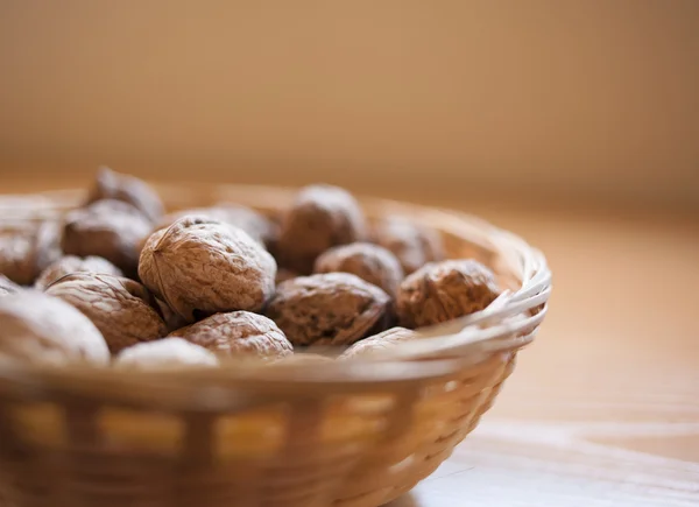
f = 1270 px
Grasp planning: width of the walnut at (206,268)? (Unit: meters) 0.030 meters.
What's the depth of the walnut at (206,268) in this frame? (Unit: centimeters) 36.7 centimeters.
